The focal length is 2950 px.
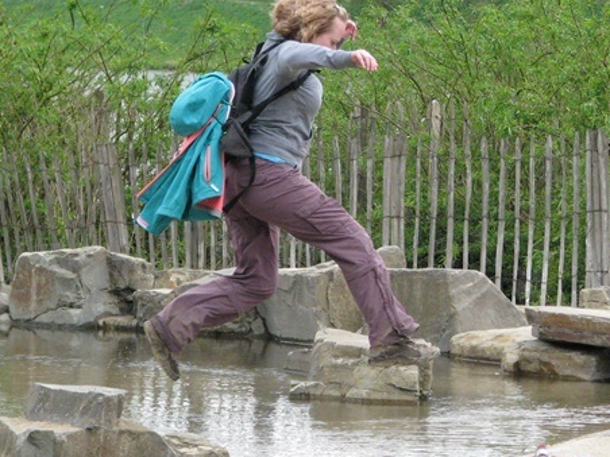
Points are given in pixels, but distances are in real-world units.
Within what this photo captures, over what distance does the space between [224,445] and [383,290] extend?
1.23m

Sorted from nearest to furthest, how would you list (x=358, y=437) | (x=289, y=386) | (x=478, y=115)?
1. (x=358, y=437)
2. (x=289, y=386)
3. (x=478, y=115)

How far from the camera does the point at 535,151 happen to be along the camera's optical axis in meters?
20.9

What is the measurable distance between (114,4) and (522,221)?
8.77 metres

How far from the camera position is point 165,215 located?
40.9 feet

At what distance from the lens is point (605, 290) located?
1757 cm

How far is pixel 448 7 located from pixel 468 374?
10135mm

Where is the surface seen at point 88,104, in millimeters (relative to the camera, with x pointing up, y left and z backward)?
(1065, 1857, -25264)

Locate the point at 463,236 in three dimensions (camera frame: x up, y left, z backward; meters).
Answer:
(-0.06, -1.09, -20.19)

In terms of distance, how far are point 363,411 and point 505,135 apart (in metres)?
8.72

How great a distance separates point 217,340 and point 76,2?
806cm

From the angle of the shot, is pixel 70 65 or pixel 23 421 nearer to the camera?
pixel 23 421

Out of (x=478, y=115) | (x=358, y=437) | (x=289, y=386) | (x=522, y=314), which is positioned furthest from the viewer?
(x=478, y=115)

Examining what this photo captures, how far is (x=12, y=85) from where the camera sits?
25209mm

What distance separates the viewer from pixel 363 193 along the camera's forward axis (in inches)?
847

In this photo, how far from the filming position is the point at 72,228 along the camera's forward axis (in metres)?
22.6

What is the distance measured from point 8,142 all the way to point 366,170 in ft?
15.7

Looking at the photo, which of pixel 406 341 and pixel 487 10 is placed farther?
pixel 487 10

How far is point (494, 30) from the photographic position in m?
24.3

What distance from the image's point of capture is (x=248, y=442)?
1202cm

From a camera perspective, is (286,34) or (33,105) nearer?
(286,34)

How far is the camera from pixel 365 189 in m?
21.6

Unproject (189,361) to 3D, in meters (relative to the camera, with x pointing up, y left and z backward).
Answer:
(-0.77, 0.66, -16.98)
